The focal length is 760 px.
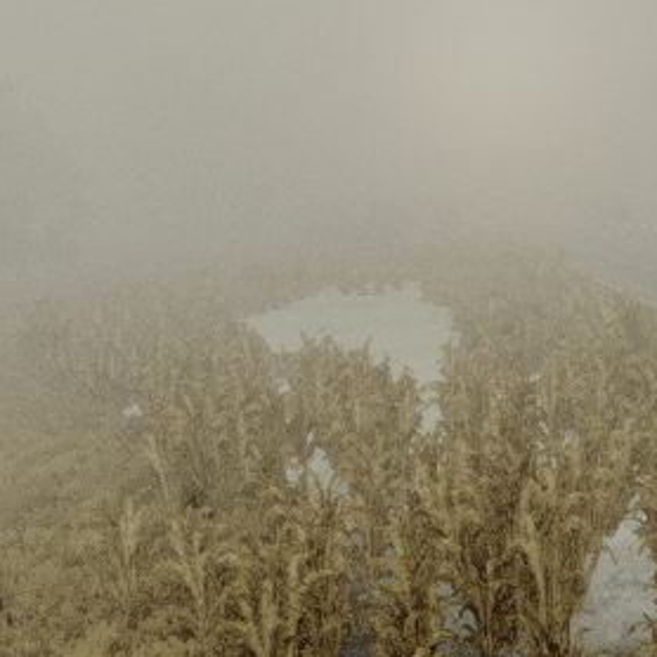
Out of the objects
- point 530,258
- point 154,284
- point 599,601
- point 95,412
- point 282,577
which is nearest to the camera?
point 282,577

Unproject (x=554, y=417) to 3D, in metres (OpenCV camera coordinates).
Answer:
(3.90, 1.53, 12.41)

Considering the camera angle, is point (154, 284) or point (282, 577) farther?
point (154, 284)

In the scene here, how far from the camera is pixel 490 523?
7455mm

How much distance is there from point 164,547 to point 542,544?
5547 millimetres

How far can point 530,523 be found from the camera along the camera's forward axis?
23.1 ft

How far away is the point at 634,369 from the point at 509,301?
39.5ft

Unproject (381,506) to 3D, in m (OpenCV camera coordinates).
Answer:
(0.71, 2.20, 9.28)

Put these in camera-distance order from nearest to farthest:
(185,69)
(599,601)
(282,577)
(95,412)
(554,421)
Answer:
(282,577), (599,601), (554,421), (95,412), (185,69)

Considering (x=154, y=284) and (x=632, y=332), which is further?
(x=154, y=284)

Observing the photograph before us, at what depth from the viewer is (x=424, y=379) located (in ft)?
69.2

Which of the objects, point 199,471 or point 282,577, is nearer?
point 282,577

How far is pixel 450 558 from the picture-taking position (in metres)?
8.88

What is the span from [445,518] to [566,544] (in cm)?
140

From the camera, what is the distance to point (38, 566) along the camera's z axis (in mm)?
10399

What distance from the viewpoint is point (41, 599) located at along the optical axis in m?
9.42

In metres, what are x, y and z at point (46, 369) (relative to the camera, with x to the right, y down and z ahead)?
(-7.59, 1.24, 23.51)

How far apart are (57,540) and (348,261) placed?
1224 inches

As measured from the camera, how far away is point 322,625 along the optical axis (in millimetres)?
7568

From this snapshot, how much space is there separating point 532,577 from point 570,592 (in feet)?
3.32

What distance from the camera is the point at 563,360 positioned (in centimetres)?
1382
